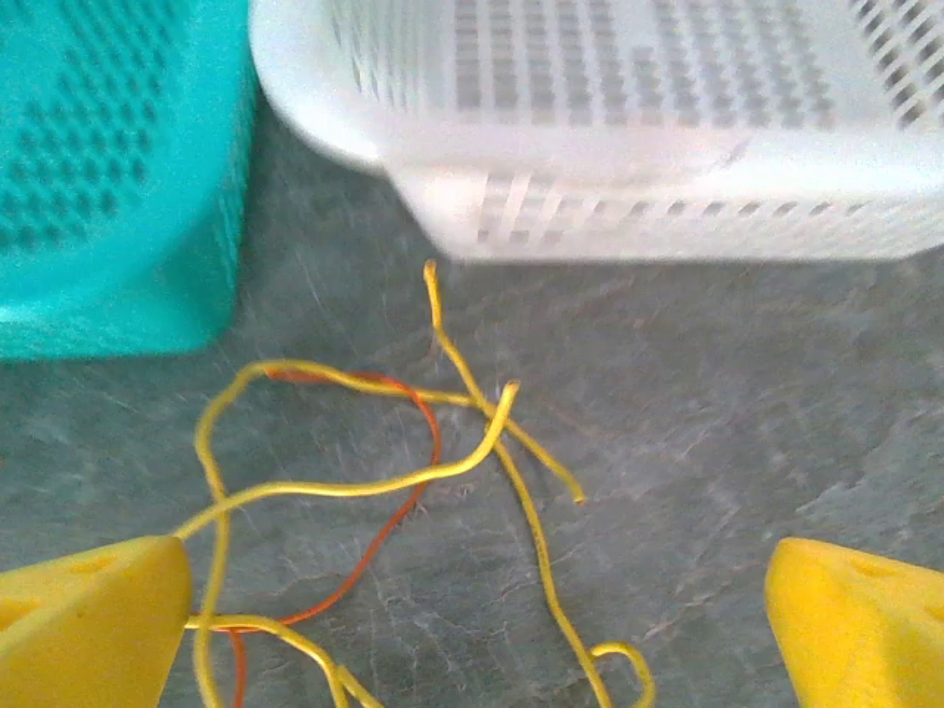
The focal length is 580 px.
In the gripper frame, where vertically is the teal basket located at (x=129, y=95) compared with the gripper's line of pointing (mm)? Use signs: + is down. -64
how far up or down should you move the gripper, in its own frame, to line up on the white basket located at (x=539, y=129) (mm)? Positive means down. -62
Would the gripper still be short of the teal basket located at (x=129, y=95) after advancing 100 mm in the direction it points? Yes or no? Yes.
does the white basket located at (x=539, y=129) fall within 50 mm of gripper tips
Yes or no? No.
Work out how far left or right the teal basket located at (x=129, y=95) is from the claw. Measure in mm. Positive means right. -148
